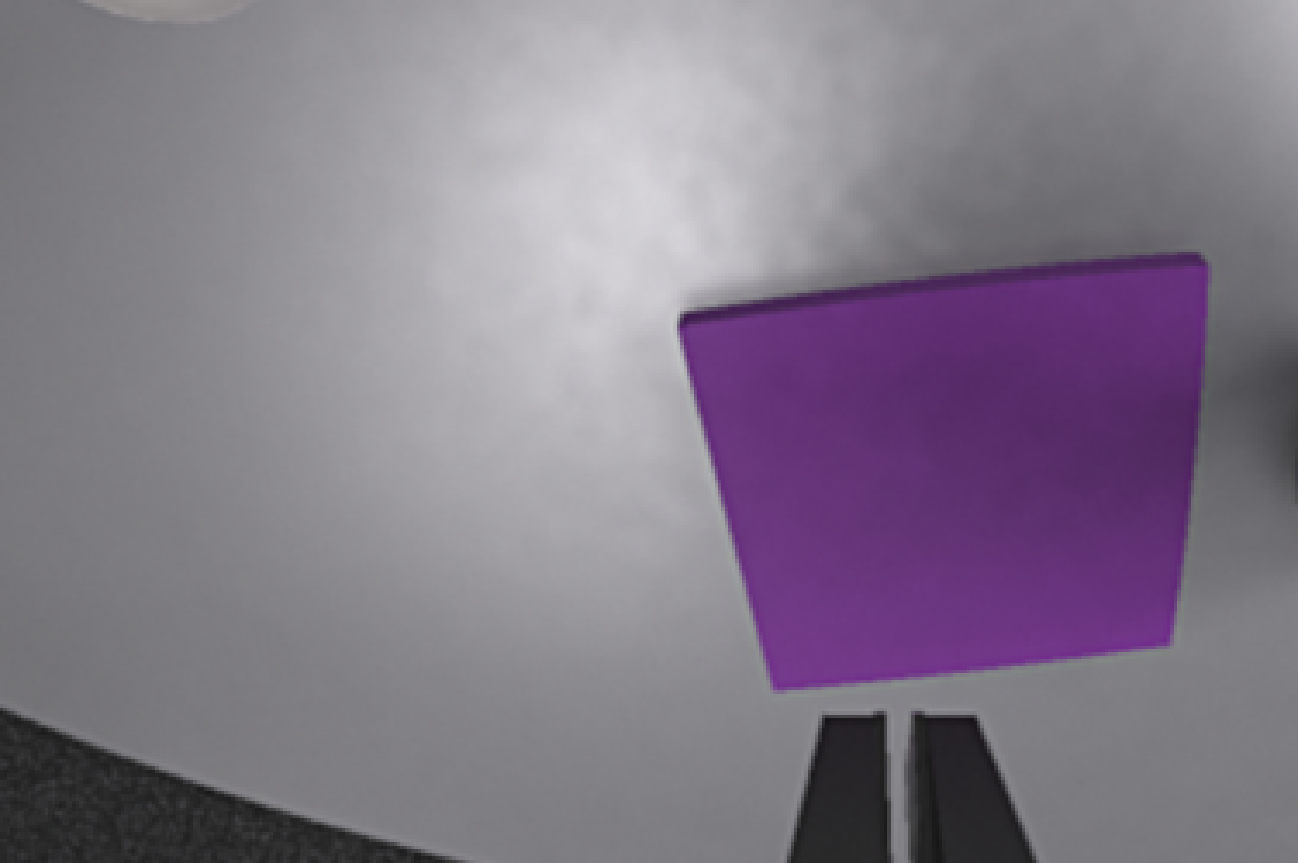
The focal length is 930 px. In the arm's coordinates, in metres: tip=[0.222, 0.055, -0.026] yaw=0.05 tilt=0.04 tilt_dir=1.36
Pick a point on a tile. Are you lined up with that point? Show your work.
Tile: pixel (957, 464)
Where the gripper would land: (878, 507)
Error right in the picture ≈ 0.013 m
Error up in the picture ≈ 0.009 m
Picture right, in the arm's axes = (cos(yaw), sin(yaw)) = (cos(0.05), sin(0.05)) = (0.999, 0.050)
Picture up, in the arm's axes = (-sin(yaw), cos(yaw)) = (-0.050, 0.999)
Move = error right · picture right + error up · picture up = 0.013 · (0.999, 0.050) + 0.009 · (-0.050, 0.999) = (0.013, 0.010) m
Target = tip + move = (0.222, 0.055) + (0.013, 0.010) = (0.235, 0.065) m
Distance to move = √(0.013² + 0.010²) = 0.016 m
Lined up (within 0.02 m)? 0.016 < 0.02, so yes
